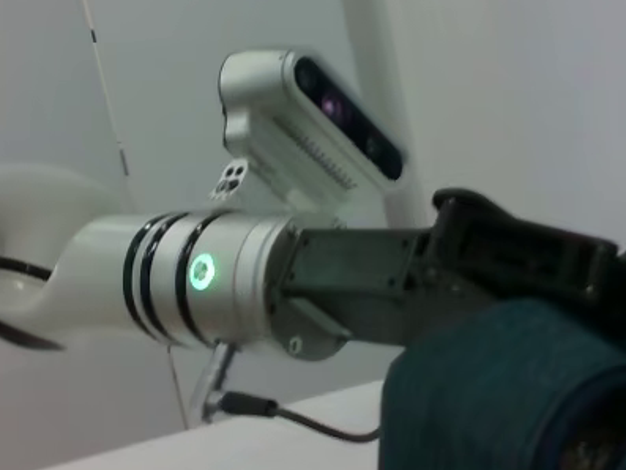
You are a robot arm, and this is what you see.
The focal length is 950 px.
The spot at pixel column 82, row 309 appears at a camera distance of 42.3 cm.
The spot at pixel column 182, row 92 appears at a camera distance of 144.8 cm.
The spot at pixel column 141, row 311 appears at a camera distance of 39.8 cm.
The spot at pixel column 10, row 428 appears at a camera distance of 149.4 cm.
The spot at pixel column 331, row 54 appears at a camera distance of 144.5 cm.
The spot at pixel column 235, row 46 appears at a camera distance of 144.1 cm.
